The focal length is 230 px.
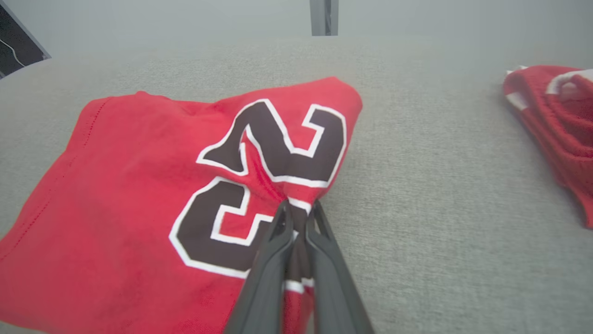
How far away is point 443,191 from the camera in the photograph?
146 mm

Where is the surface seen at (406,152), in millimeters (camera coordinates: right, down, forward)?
(82, -24, 166)

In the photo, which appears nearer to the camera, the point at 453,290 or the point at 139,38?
the point at 453,290

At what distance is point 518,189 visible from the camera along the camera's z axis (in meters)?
0.142

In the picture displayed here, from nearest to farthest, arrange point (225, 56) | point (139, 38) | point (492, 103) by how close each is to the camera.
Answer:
point (492, 103), point (225, 56), point (139, 38)

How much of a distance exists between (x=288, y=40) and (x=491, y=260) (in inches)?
13.26

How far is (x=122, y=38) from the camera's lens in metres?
0.702

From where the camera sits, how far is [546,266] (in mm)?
116

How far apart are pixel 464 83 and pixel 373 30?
0.454 m

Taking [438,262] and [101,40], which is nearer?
[438,262]

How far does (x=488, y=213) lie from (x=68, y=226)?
25.8 centimetres

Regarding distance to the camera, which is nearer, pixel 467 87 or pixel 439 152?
pixel 439 152

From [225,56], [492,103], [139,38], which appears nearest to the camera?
[492,103]

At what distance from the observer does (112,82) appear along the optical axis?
0.286 metres

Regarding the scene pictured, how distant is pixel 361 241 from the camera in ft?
0.436

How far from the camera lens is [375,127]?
18.3 cm

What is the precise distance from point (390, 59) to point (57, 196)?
328mm

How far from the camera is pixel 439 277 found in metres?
0.119

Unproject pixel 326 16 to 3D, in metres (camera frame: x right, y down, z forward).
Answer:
(0.080, -0.426, 0.564)

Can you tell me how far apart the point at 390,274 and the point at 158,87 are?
0.981 feet

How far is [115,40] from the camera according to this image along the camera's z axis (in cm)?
71.0

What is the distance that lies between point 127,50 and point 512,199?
54.3cm

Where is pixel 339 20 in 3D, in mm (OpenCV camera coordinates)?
(113, -416, 566)
